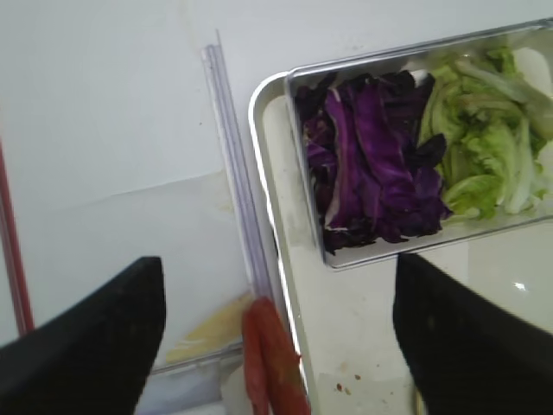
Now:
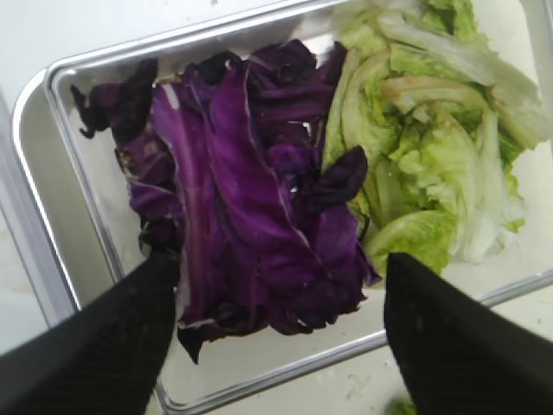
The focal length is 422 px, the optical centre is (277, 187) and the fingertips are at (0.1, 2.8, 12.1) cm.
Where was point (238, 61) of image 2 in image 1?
[372, 80]
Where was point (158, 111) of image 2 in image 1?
[329, 102]
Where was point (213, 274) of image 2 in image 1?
[352, 198]
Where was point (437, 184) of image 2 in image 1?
[490, 158]
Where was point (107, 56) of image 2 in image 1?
[314, 68]
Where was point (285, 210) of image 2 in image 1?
[401, 159]
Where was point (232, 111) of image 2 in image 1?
[371, 104]
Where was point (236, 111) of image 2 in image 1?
[374, 104]
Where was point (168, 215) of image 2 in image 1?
[323, 164]
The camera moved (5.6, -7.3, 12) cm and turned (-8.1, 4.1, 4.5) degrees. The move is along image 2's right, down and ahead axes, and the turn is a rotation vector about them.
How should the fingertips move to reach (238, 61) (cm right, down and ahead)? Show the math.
In image 1: (372, 80)
Lens distortion: small
Without the rotation = (372, 80) rotated by (8.1, -4.1, -4.5) degrees = (333, 9)
Parallax in x = 333 - 238 = 95 px
Pixels from centre = 333 - 277 = 56 px
Depth = (focal length · move right - pixels from centre · move ahead) / parallax = (422 · 5.6 - 56 · 12) / 95 = (2363.2 - 672) / 95 = 1691.2 / 95 = 17.8 cm
Right of the camera = (x - centre x) · depth / focal length = (238 - 277) · 17.8 / 422 = -1.6 cm
Down from the camera = (y - centre y) · depth / focal length = (61 - 187) · 17.8 / 422 = -5.3 cm
From the fingertips = (right, down, depth) - fingertips = (-1.6, -5.3, 17.8) - (0.1, 2.8, 12.1) = (-1.7, -8.1, 5.7) cm
Between the fingers? no
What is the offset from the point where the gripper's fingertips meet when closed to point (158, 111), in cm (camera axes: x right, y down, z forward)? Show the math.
In image 1: (329, 102)
Lens distortion: small
Without the rotation = (329, 102) rotated by (8.1, -4.1, -4.5) degrees = (291, 36)
Parallax in x = 291 - 158 = 133 px
Pixels from centre = 291 - 277 = 14 px
Depth = (focal length · move right - pixels from centre · move ahead) / parallax = (422 · 5.6 - 14 · 12) / 133 = (2363.2 - 168) / 133 = 2195.2 / 133 = 16.5 cm
Right of the camera = (x - centre x) · depth / focal length = (158 - 277) · 16.5 / 422 = -4.7 cm
Down from the camera = (y - centre y) · depth / focal length = (111 - 187) · 16.5 / 422 = -3.0 cm
From the fingertips = (right, down, depth) - fingertips = (-4.7, -3.0, 16.5) - (0.1, 2.8, 12.1) = (-4.8, -5.8, 4.4) cm
Between the fingers? no
